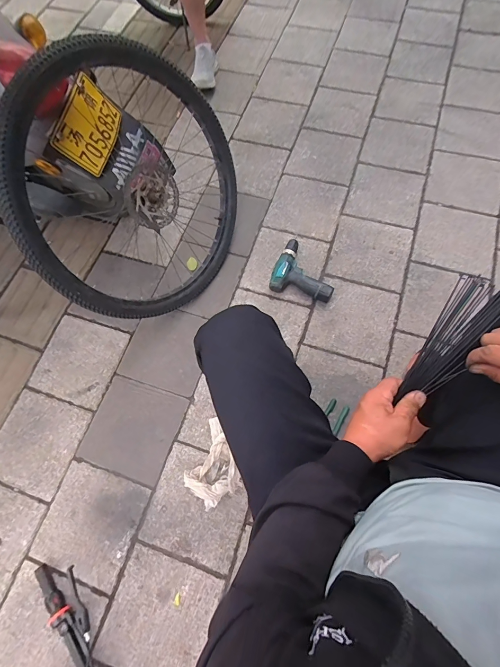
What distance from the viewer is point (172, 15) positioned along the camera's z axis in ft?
4.757

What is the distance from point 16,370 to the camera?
1.037 meters

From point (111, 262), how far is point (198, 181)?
0.428m

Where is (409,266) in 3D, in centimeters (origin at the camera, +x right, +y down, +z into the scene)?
(50.9, -21.2, 108.3)

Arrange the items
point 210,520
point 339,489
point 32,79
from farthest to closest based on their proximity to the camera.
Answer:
1. point 210,520
2. point 32,79
3. point 339,489

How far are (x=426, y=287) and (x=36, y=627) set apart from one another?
1.350 metres

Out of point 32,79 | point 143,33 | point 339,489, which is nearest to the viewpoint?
point 339,489

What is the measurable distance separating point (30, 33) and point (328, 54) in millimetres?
1077

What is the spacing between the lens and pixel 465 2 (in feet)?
4.619

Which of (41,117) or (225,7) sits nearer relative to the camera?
(41,117)

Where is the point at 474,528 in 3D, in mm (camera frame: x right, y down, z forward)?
(194, 168, 294)

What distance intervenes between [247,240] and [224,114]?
0.547 metres

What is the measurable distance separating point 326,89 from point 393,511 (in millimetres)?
1552

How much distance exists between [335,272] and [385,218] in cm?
26.5

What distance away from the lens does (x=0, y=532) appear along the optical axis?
0.874 metres

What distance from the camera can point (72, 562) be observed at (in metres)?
0.832

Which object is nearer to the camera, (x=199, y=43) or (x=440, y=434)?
(x=440, y=434)

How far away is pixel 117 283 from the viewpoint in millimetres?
1099

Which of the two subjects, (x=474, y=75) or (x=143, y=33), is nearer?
(x=474, y=75)

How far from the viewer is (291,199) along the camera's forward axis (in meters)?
1.212

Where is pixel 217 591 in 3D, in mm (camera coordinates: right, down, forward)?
(-75, 605, 796)

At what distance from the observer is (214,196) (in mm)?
1052

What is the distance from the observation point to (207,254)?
106.9 cm
